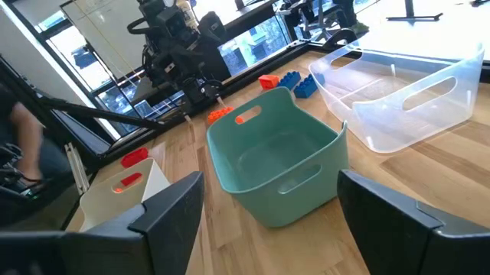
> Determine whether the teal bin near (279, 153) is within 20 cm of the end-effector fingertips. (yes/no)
no
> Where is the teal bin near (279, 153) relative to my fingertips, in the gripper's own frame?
right: 3.7 cm, down: 10.4 cm, forward: 26.5 cm
